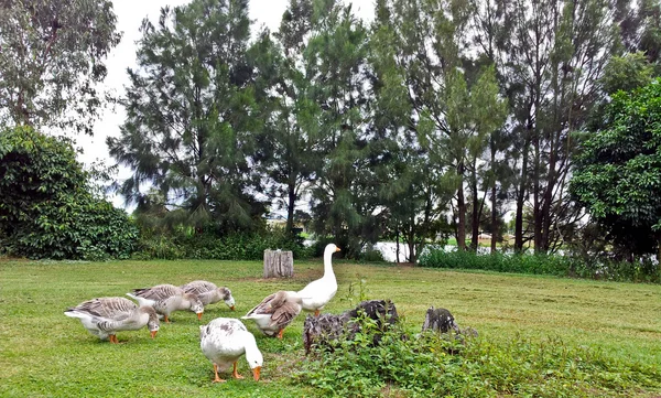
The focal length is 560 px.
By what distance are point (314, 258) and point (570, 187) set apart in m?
8.80

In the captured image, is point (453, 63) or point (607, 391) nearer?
point (607, 391)

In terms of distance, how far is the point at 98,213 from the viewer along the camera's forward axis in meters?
17.5

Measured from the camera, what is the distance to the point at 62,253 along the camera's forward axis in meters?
16.4

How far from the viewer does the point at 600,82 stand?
18781 mm

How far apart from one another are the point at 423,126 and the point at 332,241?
513 centimetres

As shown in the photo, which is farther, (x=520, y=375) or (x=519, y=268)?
(x=519, y=268)

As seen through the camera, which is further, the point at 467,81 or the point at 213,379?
the point at 467,81

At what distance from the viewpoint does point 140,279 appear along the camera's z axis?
11852 millimetres

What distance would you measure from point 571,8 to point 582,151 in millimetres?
4755

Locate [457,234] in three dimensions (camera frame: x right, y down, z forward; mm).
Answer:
(4875, 1351, 21281)

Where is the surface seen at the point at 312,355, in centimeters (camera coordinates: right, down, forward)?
(-16, 140, 497)

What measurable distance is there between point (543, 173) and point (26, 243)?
686 inches

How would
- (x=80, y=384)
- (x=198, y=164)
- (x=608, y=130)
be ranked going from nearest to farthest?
(x=80, y=384) → (x=608, y=130) → (x=198, y=164)

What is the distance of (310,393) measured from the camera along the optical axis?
13.5ft

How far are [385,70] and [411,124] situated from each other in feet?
7.05

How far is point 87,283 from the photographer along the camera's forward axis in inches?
424

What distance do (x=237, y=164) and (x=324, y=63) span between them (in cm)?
468

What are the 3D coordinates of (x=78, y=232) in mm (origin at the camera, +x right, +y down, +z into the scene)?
(-7534, 989, 16625)

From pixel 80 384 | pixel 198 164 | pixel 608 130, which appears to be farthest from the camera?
pixel 198 164

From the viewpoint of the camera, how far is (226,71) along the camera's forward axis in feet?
65.2

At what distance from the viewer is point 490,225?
2306 centimetres

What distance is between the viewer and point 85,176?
17516mm
